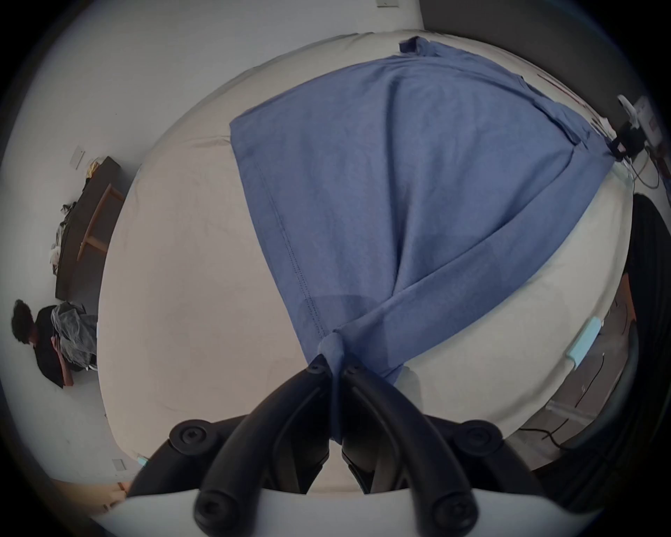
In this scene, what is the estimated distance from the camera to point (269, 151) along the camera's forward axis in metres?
0.212

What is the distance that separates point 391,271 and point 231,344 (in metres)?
0.138

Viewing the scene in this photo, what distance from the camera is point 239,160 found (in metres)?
0.225

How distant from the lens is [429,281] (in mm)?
120

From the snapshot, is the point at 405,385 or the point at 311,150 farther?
the point at 311,150

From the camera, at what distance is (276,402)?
6.2 cm

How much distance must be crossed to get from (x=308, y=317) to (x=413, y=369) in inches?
3.13

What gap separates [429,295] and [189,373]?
0.731ft

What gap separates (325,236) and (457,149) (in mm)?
155

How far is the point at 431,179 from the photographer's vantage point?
0.460ft

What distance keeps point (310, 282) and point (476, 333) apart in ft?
0.410

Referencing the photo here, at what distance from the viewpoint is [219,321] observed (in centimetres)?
15.2

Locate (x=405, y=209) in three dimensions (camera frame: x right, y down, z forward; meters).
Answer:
(0.054, -0.046, 0.143)

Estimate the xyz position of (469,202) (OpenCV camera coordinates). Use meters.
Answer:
(0.108, -0.054, 0.132)

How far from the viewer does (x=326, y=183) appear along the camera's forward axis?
166mm

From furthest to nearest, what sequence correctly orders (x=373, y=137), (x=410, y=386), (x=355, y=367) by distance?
(x=373, y=137) → (x=410, y=386) → (x=355, y=367)

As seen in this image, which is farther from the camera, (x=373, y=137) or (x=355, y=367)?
(x=373, y=137)

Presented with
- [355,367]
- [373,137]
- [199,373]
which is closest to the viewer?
[355,367]

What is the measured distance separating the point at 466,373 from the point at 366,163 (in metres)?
0.187

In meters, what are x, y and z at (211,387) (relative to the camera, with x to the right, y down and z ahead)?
(-0.111, 0.105, 0.134)

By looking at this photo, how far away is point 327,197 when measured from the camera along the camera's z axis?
161mm

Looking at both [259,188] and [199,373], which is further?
[259,188]

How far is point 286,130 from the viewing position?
22.0 centimetres
